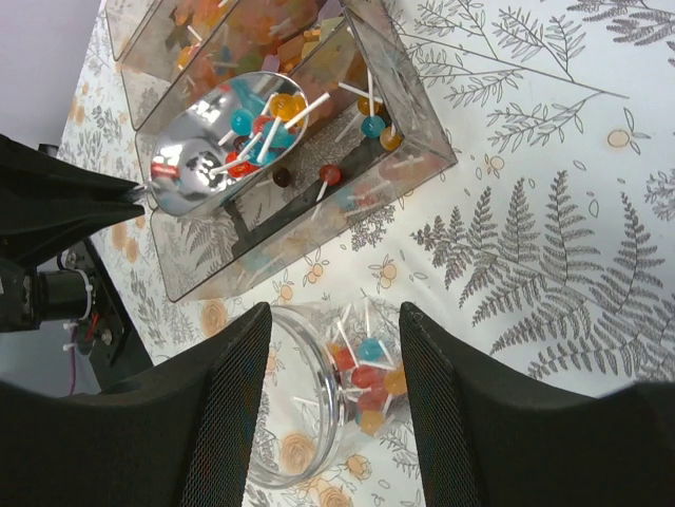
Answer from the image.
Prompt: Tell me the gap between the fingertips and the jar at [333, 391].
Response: 1.8in

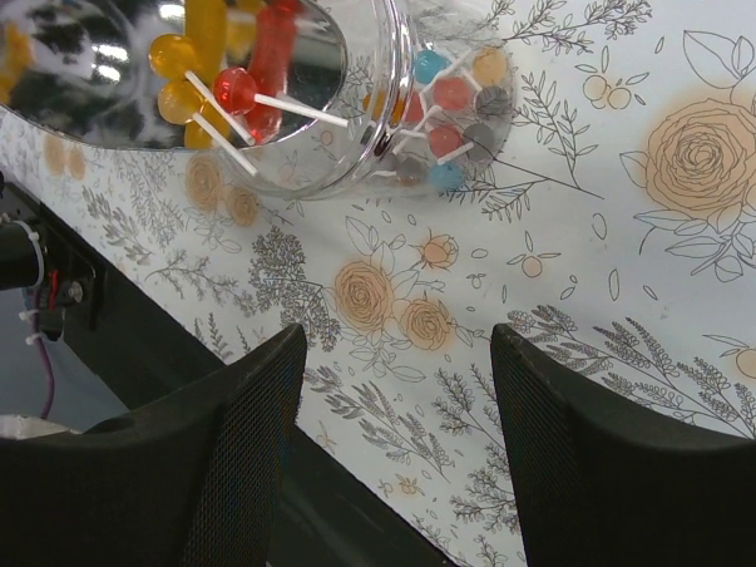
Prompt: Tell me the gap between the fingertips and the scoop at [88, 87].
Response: 4.8in

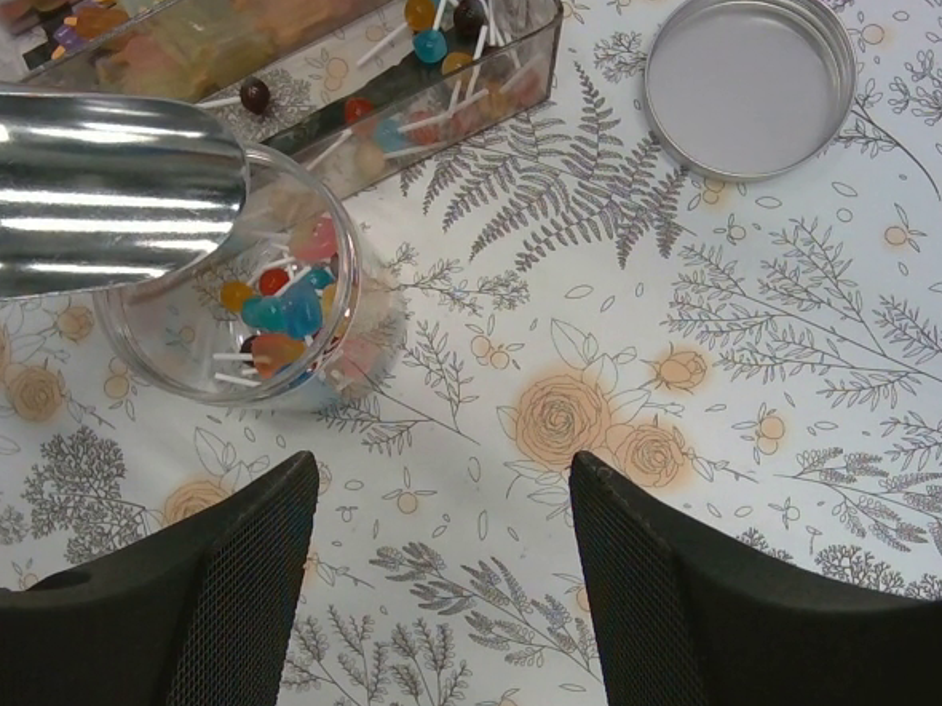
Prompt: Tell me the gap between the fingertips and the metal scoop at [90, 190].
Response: 4.2in

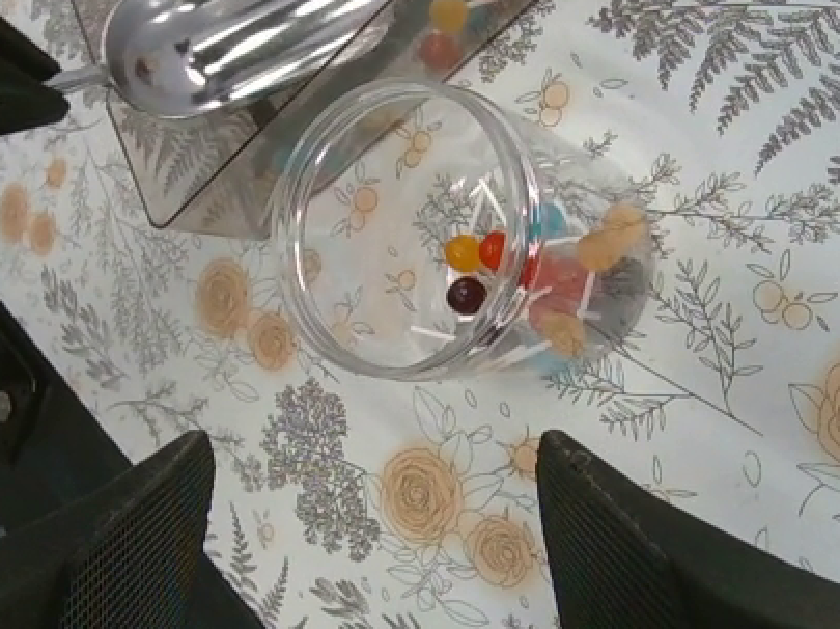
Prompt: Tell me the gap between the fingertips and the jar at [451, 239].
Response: 7.4in

